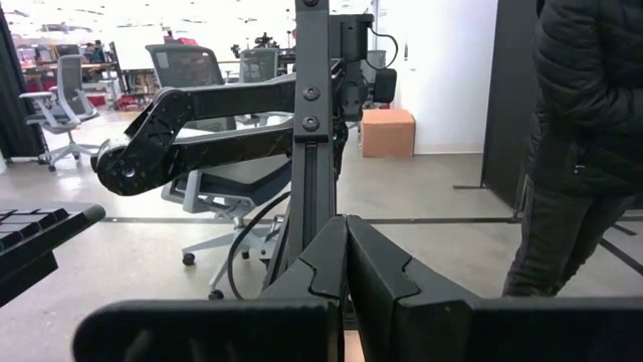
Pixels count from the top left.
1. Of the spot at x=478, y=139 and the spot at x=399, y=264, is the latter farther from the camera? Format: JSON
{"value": false}
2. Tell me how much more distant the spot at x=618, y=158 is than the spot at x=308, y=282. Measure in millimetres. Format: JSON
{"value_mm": 740}
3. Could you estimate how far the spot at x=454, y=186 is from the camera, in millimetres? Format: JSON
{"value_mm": 2566}
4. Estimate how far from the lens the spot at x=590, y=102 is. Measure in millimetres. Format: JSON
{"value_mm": 732}
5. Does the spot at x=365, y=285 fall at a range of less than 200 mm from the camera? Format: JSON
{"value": true}
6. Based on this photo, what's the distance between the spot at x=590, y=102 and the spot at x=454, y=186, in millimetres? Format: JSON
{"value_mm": 1897}
